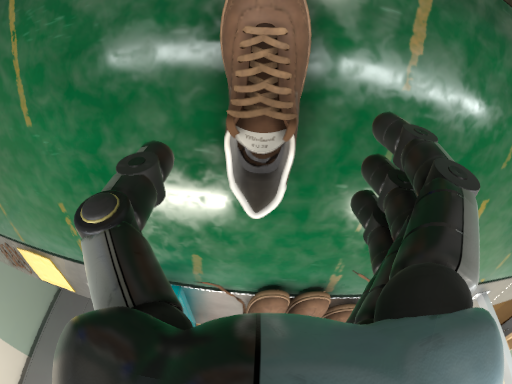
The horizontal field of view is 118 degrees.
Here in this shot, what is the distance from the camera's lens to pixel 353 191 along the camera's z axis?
1.178 ft

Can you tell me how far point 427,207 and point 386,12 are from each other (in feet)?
0.875

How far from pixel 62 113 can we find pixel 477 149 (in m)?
0.667

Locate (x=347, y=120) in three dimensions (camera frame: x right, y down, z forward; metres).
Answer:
(0.115, -0.090, 0.292)

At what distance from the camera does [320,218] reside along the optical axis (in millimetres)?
395

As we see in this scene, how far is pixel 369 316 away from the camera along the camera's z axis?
0.227 feet

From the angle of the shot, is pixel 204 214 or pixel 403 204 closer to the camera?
pixel 403 204

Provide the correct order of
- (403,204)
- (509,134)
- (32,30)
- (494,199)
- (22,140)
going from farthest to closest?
(494,199), (22,140), (509,134), (32,30), (403,204)

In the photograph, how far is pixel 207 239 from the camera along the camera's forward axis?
440mm

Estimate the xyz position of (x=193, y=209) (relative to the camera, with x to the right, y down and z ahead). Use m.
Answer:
(-0.102, 0.028, 0.397)

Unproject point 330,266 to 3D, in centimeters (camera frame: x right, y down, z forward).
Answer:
(15.1, 15.1, 47.6)

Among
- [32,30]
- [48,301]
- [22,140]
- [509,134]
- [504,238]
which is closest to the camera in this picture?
[32,30]

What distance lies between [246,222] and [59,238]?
49.6 cm

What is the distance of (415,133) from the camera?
4.18 inches

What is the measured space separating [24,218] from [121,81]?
0.529 metres

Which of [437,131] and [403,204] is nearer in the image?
[403,204]

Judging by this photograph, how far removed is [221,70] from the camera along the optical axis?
0.263m

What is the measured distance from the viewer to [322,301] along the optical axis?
1.615 feet

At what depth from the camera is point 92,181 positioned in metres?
0.372

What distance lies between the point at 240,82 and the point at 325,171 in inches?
7.46

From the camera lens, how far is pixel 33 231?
1.609 ft

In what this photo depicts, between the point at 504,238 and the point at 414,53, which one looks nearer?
the point at 414,53

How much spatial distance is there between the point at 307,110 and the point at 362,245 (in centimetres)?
28.3
